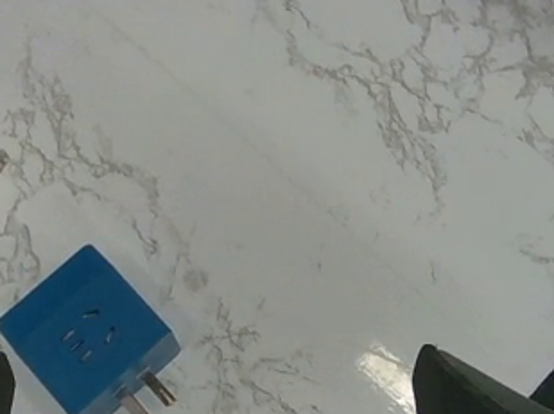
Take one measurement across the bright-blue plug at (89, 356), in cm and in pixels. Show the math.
Physical size ≈ 5.9 cm
Endpoints: (48, 391), (149, 306)
Apparent size = √((149 − 48)² + (391 − 306)²) = 132 px
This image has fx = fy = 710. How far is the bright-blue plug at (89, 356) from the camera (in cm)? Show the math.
Distance from the camera = focal length × physical size / apparent size = 710 × 5.9 / 132 = 31.7 cm
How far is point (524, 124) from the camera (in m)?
0.400
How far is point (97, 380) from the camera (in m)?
0.312
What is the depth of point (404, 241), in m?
0.385
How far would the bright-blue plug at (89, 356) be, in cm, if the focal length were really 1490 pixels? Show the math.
Distance from the camera = focal length × physical size / apparent size = 1490 × 5.9 / 132 = 66.6 cm
